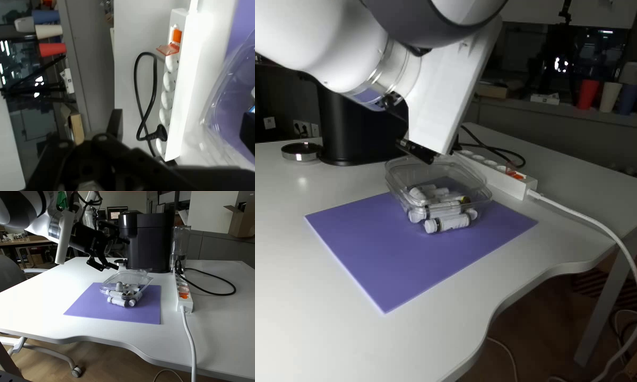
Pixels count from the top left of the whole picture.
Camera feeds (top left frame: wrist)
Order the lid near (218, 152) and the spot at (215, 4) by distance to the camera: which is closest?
The spot at (215, 4).
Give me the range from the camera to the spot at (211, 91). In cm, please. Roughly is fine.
38 cm.
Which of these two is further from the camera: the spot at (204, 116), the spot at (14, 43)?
The spot at (14, 43).
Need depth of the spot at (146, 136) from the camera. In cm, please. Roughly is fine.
49 cm.
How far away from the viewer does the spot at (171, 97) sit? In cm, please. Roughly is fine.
43 cm.
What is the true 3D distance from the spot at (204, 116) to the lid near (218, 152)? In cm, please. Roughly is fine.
7 cm.
